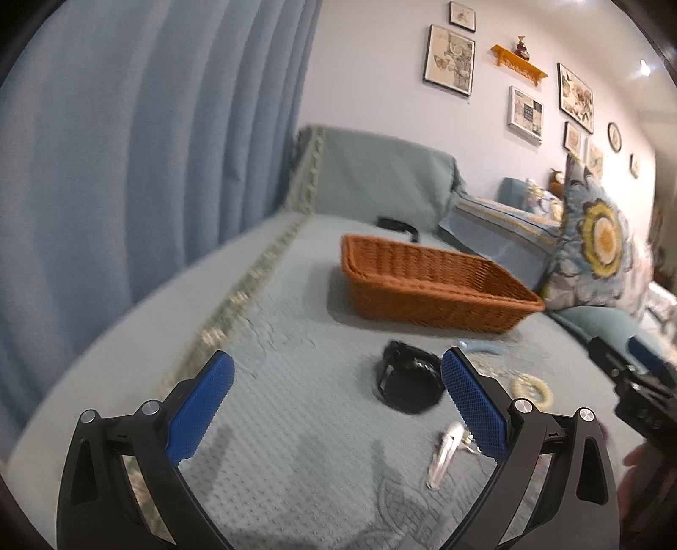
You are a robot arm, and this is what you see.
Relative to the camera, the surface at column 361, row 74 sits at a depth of 1.100 m.
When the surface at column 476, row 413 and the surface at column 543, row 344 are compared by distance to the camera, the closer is the surface at column 476, row 413.
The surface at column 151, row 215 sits 0.361 m from the camera.
